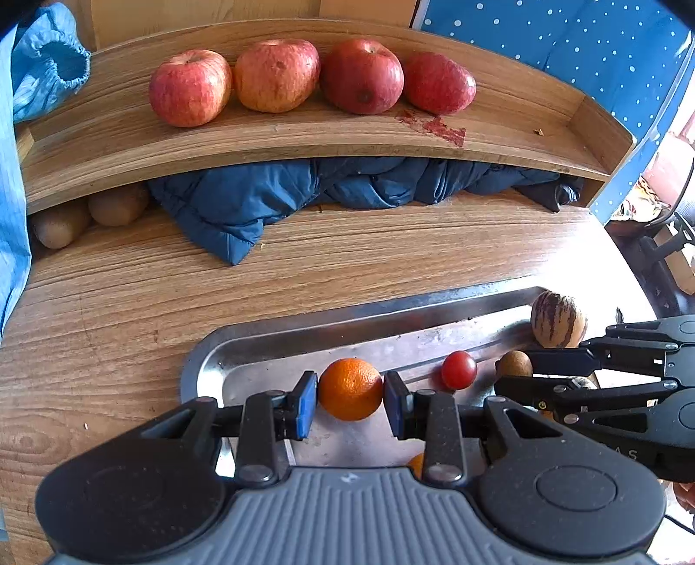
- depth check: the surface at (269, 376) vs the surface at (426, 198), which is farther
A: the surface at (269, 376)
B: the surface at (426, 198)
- B
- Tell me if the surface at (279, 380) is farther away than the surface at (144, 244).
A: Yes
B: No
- B
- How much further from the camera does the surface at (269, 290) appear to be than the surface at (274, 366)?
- 0.028 m.
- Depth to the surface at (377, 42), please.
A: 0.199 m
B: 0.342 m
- A
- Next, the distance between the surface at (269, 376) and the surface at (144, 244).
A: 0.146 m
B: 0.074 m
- A
